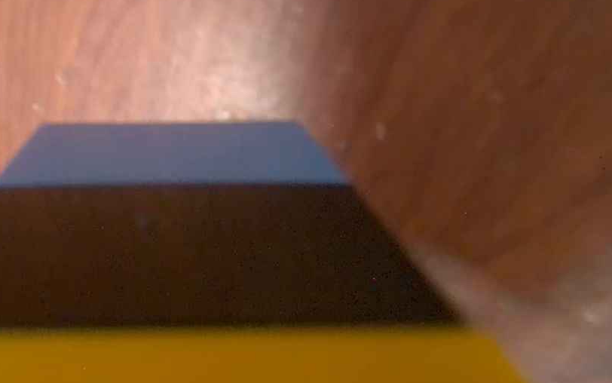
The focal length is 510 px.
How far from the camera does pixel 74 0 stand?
0.09 m

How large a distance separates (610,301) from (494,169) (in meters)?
0.03

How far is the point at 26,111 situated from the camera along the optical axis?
106mm

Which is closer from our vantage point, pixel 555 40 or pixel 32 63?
pixel 555 40

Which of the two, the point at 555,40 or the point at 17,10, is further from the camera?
the point at 17,10

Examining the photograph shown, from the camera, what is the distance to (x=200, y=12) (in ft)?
0.27

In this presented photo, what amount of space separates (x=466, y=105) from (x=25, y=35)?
8.3cm

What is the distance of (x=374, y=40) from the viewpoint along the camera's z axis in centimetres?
7.7

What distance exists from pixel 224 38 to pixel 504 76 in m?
0.04

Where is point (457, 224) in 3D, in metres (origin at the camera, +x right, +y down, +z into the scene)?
(0.022, 0.005, 0.086)

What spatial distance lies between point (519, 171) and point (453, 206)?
0.033 feet

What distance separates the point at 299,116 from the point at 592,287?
0.159 ft

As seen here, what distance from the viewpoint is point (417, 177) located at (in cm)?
8.5

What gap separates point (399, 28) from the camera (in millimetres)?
75

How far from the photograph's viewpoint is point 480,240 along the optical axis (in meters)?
0.09

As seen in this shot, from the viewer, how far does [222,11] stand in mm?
81

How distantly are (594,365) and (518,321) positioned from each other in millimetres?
12

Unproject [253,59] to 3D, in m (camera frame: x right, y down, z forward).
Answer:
(-0.009, -0.020, 0.084)

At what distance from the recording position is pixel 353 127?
0.08 metres

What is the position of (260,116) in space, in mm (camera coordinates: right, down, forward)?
(-9, -12, 88)
